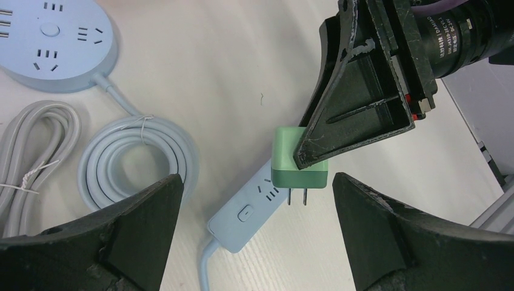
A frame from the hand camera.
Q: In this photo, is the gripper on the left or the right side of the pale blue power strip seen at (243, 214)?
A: right
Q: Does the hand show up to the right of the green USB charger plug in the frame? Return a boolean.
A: false
